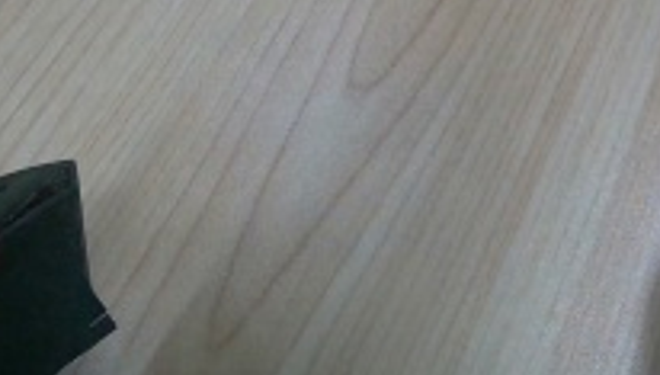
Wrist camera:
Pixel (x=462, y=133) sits 5 inches from the camera.
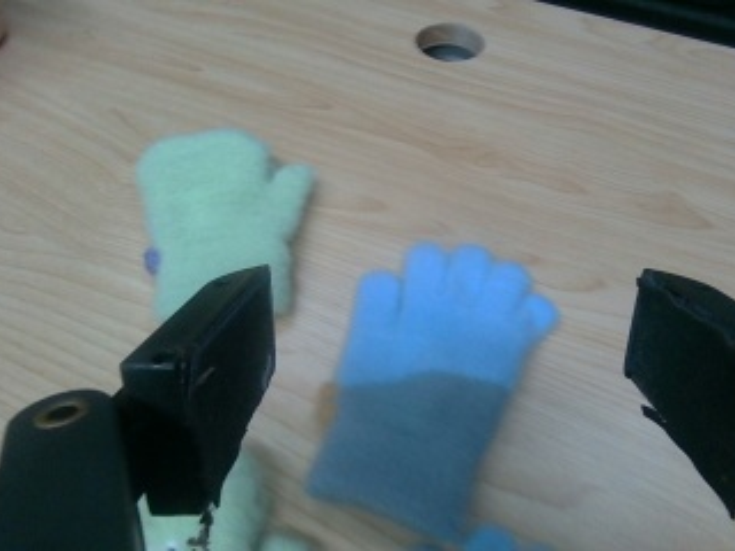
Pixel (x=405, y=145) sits 11 inches from the camera.
